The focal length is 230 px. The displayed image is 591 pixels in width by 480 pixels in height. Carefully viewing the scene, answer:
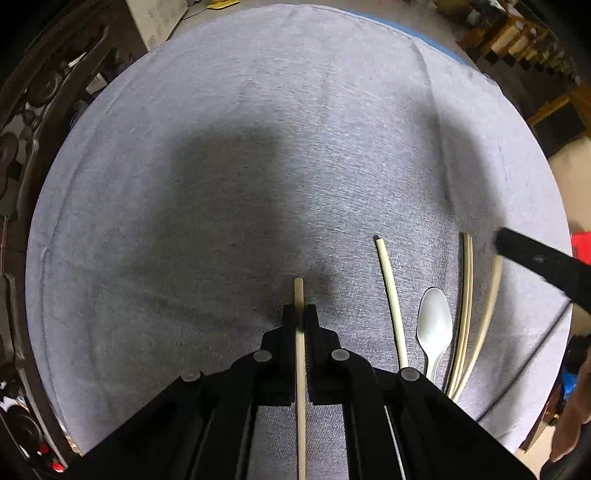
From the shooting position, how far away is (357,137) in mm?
142

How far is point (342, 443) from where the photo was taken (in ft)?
0.380

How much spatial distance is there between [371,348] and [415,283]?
0.167 ft

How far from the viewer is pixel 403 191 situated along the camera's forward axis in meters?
0.140

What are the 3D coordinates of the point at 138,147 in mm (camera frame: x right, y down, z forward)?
(-119, -80, 129)

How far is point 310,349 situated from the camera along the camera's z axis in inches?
3.29

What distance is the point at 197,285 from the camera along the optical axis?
122mm

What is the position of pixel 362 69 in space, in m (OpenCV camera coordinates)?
(0.064, -0.172, 0.154)

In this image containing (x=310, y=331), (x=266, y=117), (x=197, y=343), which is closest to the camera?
(x=310, y=331)

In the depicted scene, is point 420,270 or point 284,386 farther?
point 420,270

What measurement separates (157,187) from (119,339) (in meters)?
0.108

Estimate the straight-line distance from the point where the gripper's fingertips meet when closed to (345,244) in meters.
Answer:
0.050

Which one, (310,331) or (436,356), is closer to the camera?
(310,331)

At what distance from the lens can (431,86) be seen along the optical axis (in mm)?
161

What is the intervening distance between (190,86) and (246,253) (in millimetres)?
154

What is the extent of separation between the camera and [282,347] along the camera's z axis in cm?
8.2

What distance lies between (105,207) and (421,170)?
23.9cm

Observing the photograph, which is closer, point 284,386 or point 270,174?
point 284,386

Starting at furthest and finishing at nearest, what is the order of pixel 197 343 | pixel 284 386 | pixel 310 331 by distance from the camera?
pixel 197 343
pixel 310 331
pixel 284 386

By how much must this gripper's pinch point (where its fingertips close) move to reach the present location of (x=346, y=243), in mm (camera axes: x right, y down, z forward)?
(31, -40, 2)

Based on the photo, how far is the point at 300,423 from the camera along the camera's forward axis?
115 mm

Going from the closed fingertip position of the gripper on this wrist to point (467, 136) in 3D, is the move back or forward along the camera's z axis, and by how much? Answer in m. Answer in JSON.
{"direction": "forward", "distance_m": 0.026}

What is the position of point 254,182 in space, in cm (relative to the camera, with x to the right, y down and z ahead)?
(-2.4, -4.3, 13.2)

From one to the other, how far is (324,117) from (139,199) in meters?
0.142

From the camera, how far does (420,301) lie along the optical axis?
132 mm

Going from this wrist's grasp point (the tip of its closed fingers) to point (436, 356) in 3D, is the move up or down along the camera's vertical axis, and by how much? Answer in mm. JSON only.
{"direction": "down", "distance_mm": 39}

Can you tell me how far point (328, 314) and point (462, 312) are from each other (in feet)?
0.359
